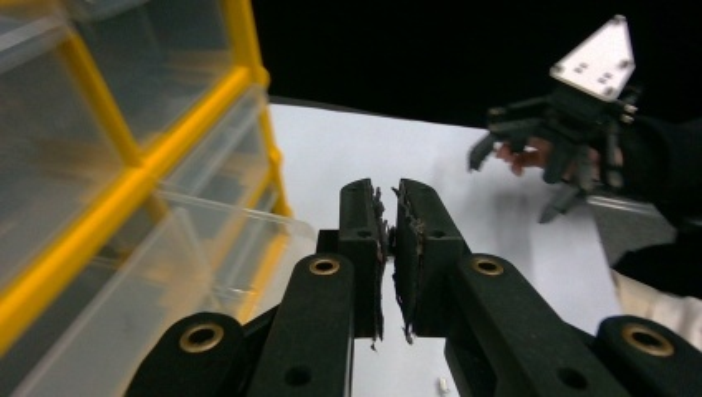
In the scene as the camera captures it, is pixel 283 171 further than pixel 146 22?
Yes

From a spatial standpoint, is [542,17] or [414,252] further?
[542,17]

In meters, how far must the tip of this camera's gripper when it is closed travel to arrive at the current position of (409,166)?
0.416

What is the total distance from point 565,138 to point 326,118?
14.55 inches

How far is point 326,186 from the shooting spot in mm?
489

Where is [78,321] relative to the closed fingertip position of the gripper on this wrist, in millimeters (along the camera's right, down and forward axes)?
(-125, 46, 37)

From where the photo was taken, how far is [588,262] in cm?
39.7

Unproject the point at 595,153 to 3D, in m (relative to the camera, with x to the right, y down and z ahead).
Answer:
(0.229, -0.042, 0.331)

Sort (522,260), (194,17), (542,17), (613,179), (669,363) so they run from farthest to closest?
(542,17) → (522,260) → (613,179) → (194,17) → (669,363)

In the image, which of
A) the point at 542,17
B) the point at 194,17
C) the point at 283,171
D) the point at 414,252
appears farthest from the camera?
the point at 542,17

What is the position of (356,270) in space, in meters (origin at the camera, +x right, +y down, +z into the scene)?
(0.002, 0.017, 0.082)

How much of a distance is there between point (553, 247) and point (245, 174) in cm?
35.1

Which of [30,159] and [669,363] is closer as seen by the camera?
[669,363]

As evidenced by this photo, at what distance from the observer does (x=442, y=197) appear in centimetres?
47.1

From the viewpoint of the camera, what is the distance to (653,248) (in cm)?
49.5

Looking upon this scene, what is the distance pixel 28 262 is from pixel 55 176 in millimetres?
35

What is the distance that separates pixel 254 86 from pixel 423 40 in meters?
0.624

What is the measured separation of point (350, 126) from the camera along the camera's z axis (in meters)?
0.589

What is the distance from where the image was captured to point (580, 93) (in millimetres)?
318

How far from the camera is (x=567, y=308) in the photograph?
0.358 meters

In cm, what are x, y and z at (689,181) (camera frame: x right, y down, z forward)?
(37.0, -1.9, 38.6)

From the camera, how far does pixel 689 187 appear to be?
0.391 meters

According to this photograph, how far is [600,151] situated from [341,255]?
0.344m

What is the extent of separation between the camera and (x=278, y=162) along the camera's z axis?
33.4cm

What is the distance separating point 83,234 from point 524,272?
1.285 ft

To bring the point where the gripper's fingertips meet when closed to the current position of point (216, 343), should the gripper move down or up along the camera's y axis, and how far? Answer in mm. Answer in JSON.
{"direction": "down", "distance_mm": 16}

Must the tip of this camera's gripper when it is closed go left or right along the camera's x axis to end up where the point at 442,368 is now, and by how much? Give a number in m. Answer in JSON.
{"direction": "right", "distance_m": 0.073}
